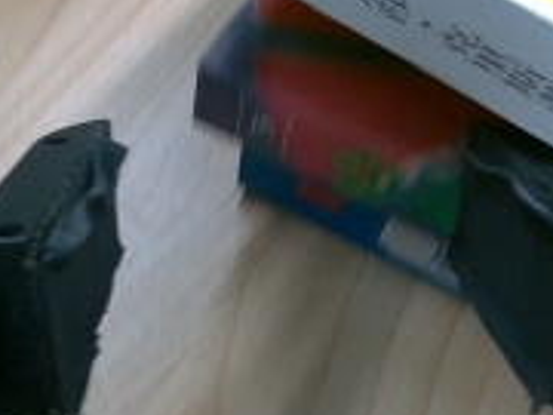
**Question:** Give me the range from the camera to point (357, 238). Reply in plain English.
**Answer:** I'd estimate 5.9 inches.

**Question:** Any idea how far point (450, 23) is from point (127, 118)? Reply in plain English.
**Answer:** ~3.9 inches

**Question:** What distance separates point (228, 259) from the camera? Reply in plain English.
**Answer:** Looks like 5.9 inches.

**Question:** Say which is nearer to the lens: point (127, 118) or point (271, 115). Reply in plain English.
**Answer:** Point (271, 115) is nearer the lens.

